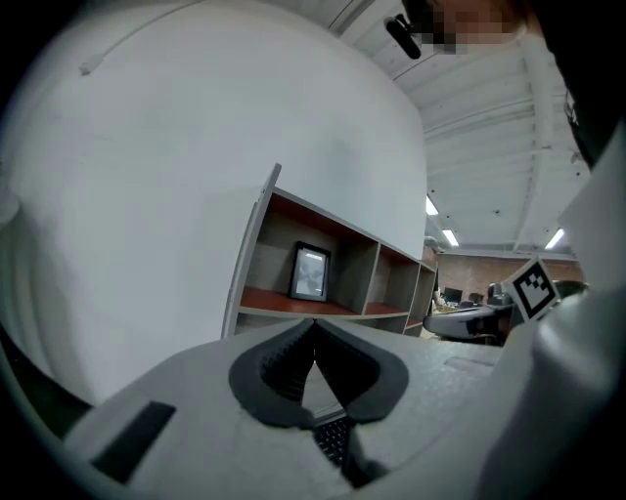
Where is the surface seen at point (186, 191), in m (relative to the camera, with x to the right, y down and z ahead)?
(-0.296, -0.131, 0.269)

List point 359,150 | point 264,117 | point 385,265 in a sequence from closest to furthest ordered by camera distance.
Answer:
point 264,117
point 359,150
point 385,265

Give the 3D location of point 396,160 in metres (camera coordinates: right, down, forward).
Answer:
(0.447, -0.469, 0.663)

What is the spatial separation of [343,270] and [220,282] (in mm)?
356

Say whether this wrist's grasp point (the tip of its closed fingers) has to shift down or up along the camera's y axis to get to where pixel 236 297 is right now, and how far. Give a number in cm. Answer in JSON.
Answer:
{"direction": "down", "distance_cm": 2.7}

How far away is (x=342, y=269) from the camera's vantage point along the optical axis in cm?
47.4

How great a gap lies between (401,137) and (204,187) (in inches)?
42.01

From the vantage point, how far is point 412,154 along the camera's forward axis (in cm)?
77.7

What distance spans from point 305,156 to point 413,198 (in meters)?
0.699

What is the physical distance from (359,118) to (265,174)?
0.543m

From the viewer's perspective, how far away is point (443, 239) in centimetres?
358.7

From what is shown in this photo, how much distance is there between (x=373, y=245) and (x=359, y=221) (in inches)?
6.21

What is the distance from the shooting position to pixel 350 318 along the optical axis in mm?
347

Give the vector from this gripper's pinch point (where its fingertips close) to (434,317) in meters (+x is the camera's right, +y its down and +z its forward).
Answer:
(0.183, 0.057, 0.070)

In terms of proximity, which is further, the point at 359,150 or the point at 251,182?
the point at 359,150

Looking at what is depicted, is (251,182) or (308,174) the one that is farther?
(308,174)

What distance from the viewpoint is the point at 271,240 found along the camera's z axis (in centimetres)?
37.5

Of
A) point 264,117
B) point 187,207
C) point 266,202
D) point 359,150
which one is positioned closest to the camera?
point 266,202

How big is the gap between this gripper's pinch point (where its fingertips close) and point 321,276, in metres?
0.310

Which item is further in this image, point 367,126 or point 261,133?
point 367,126

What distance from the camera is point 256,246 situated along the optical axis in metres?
0.357

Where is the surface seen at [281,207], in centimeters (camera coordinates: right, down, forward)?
(-7.1, -9.0, 31.7)

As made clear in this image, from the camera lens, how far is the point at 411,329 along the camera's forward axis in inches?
26.04

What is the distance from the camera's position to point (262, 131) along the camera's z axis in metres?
0.341

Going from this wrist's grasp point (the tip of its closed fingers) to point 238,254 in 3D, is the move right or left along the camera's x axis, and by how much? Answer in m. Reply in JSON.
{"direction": "left", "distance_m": 0.190}

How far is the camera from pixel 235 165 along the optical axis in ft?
1.045

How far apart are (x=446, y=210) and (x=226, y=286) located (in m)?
3.898
